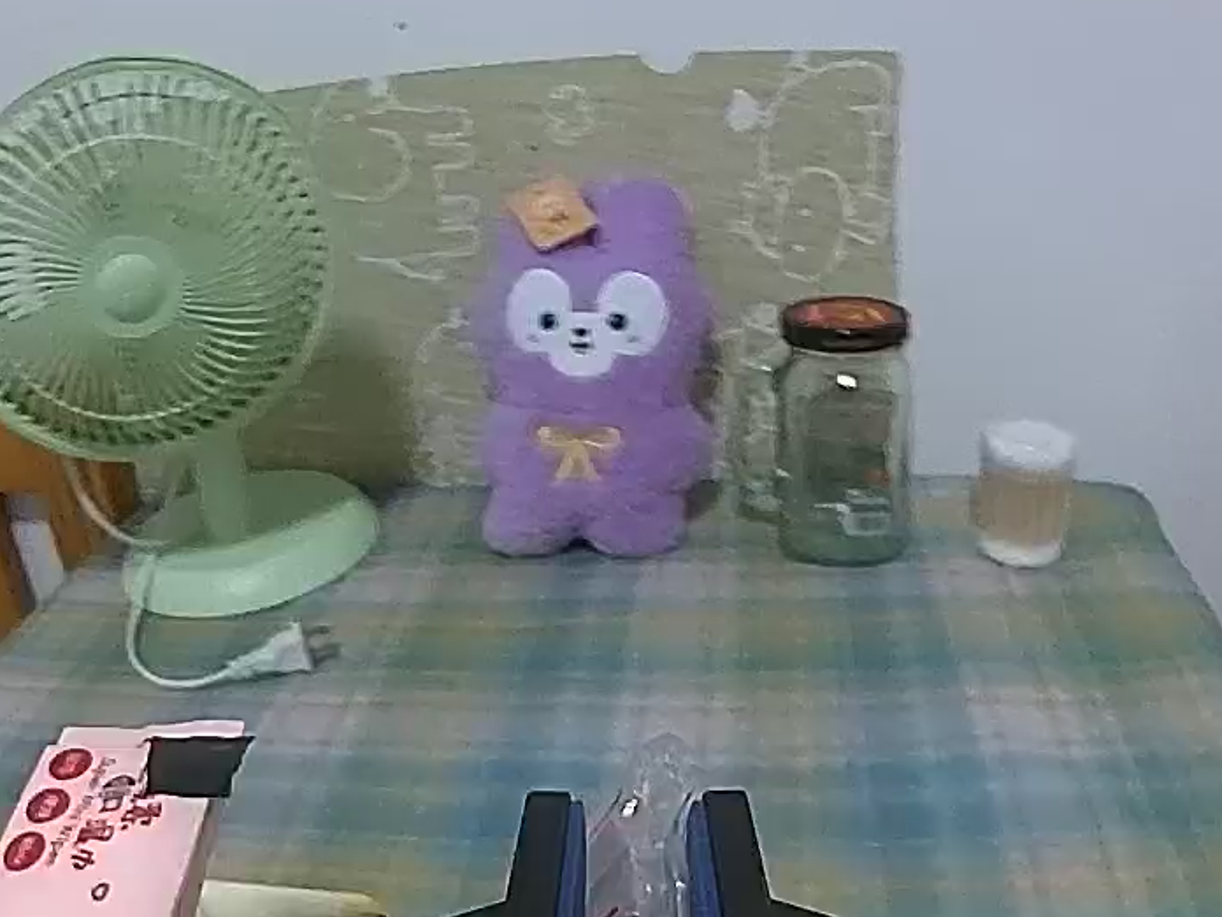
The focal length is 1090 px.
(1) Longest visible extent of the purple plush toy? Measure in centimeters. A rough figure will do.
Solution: 22 centimetres
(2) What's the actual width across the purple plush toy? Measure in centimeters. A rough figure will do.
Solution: 12 centimetres
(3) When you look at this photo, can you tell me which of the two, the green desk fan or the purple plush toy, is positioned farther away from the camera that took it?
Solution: the purple plush toy
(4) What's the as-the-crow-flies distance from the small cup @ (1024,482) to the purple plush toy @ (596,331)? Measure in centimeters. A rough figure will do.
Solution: 26 centimetres
